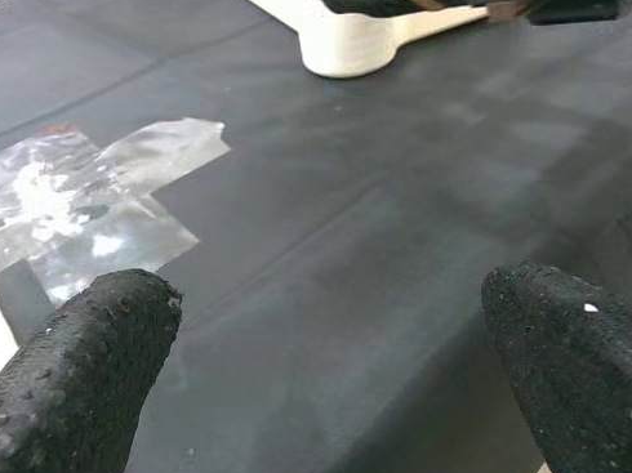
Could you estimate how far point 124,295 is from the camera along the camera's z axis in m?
0.083

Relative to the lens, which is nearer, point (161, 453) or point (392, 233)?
point (161, 453)

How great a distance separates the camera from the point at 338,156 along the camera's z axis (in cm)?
25.1

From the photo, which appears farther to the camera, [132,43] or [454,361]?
[132,43]

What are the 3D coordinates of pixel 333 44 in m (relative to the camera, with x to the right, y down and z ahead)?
(0.009, -0.108, 0.296)

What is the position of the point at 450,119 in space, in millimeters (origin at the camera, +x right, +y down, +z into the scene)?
(66, -58, 263)

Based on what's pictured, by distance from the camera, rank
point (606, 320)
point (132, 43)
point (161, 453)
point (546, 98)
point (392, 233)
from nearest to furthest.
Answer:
point (606, 320), point (161, 453), point (392, 233), point (546, 98), point (132, 43)

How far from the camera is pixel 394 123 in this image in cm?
26.6

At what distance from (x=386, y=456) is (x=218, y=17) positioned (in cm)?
36.4

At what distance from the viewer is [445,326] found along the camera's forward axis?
0.576 ft

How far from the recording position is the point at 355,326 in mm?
179

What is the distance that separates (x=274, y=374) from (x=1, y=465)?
119mm

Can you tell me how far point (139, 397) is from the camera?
8.3cm

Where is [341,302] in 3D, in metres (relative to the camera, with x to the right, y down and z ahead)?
(0.009, 0.023, 0.187)

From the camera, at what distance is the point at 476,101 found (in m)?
0.272

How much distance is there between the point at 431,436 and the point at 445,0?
148mm

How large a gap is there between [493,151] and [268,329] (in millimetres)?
132

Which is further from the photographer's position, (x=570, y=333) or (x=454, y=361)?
(x=454, y=361)

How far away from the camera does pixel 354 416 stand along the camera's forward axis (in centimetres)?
15.7

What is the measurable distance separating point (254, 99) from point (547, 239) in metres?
0.180

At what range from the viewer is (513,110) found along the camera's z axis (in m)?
0.262

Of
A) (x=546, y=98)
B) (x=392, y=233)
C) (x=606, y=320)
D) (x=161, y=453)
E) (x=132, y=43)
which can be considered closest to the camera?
(x=606, y=320)

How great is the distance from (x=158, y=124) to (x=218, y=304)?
14.9 centimetres
